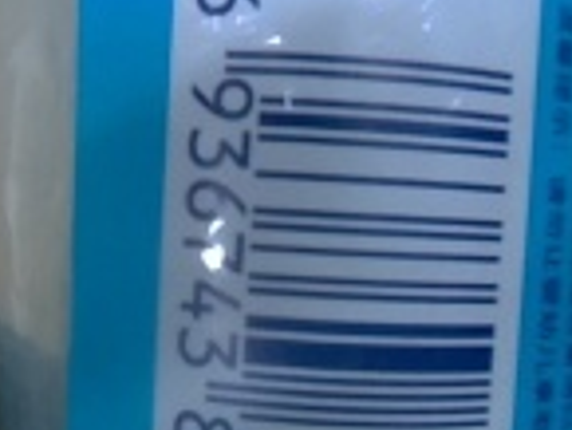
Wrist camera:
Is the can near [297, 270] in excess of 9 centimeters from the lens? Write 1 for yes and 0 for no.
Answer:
0
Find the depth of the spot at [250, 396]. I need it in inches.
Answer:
Depth: 2.5 inches.
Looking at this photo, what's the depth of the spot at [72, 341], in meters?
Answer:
About 0.065 meters from the camera.
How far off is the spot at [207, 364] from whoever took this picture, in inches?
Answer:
Maybe 2.5 inches.
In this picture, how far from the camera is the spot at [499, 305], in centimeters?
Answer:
I'd estimate 6.8 centimeters.
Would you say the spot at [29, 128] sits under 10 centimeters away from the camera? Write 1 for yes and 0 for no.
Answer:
1
